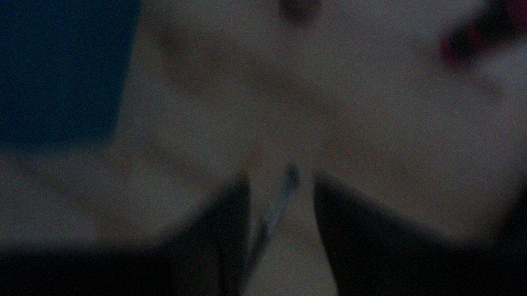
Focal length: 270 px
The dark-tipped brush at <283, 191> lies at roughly 9 inches from the camera.
